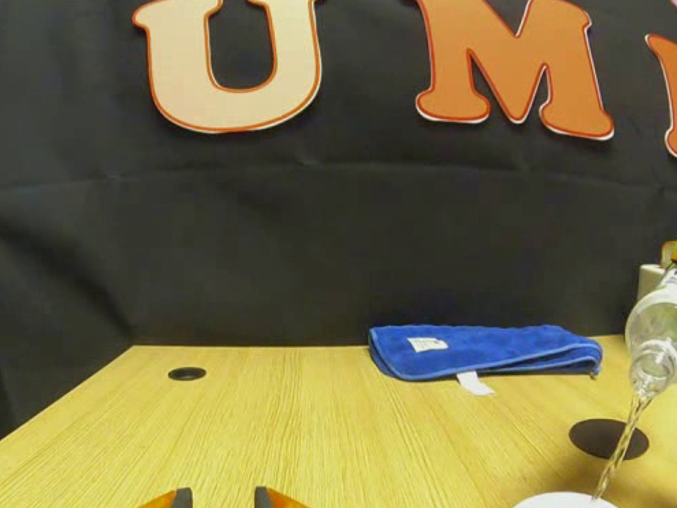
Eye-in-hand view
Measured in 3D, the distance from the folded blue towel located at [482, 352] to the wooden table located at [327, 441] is 12.8 inches.
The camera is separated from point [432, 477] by 13.4 inches.
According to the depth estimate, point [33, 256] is 23.5 inches from the camera.
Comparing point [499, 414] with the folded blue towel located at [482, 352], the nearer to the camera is point [499, 414].
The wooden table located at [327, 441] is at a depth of 16.1 inches.
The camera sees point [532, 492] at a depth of 11.9 inches.
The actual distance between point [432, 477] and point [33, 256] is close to 27.0 inches.
